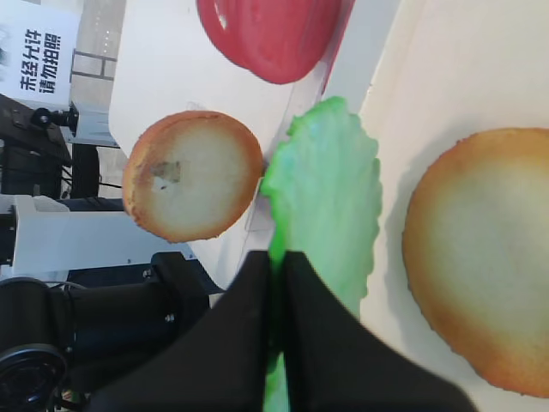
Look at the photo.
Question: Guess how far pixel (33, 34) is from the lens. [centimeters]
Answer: The depth is 200.5 centimeters.

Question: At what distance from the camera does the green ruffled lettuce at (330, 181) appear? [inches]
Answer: 5.7 inches.

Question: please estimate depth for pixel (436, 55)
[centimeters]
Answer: Roughly 20.5 centimeters.

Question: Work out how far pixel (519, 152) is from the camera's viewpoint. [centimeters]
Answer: 15.9 centimeters, roughly.

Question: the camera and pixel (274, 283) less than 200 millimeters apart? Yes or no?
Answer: yes

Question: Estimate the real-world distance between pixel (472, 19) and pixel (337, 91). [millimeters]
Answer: Somewhere around 71 millimeters.

